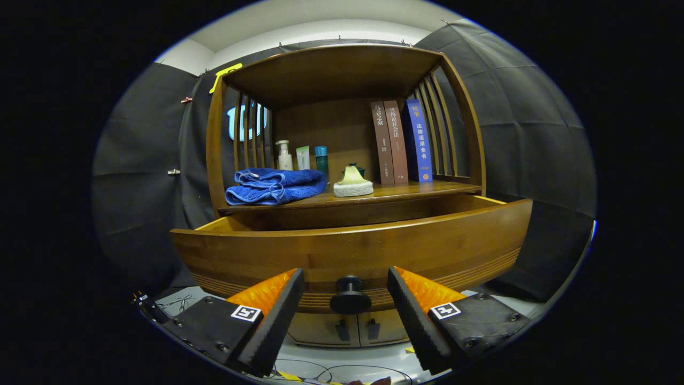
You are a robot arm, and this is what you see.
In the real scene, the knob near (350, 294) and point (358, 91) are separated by 63.4cm, point to point.
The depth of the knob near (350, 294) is 12.7cm.
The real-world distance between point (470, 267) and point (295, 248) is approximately 20.1cm.
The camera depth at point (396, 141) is 42.5cm.
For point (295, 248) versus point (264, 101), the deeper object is point (264, 101).
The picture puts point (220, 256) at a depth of 16.3cm.
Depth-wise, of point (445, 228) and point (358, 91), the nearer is point (445, 228).
